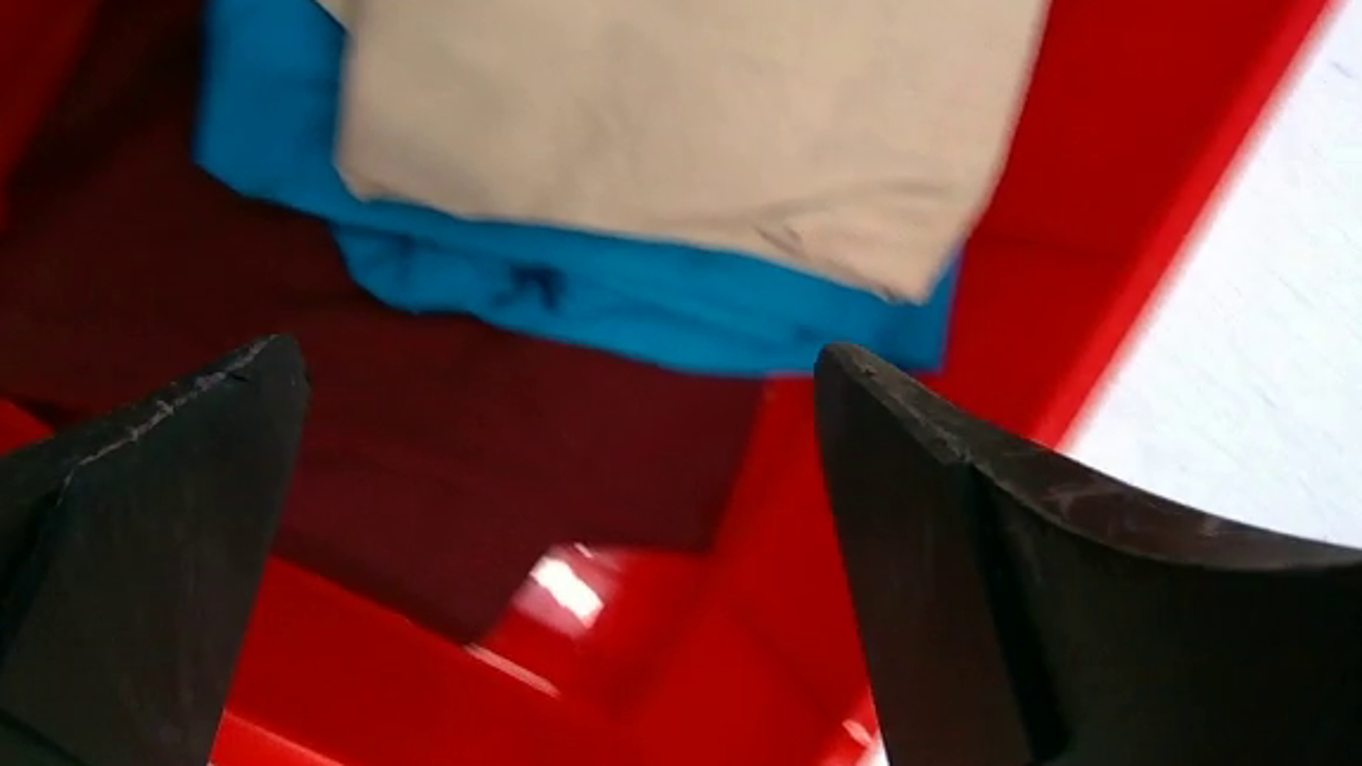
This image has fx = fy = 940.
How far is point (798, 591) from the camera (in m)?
0.27
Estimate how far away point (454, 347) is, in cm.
25.3
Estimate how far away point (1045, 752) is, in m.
0.07
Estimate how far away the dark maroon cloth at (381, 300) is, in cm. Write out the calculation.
Actual size ≈ 21.2 cm
Edge pixels: (49, 125), (731, 484)
Size in pixels = √((731 − 49)² + (484 − 125)²) = 771 px
Depth = focal length × actual size / size in pixels = 940 × 21.2 / 771 = 25.8 cm
